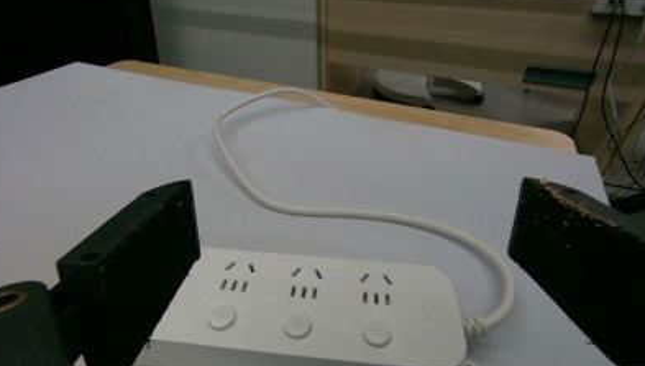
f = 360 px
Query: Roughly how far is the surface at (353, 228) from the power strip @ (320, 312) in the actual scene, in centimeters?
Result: Straight line: 10.9 cm.
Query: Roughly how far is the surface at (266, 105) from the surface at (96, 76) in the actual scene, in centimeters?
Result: Straight line: 32.9 cm.
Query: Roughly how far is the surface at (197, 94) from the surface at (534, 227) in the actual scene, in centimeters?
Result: Straight line: 51.7 cm.
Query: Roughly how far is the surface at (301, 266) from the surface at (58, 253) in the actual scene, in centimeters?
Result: Straight line: 19.3 cm.
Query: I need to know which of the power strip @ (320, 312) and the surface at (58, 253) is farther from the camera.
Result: The surface at (58, 253) is the farther one.
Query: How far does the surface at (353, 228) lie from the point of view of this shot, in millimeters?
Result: Roughly 290 mm.
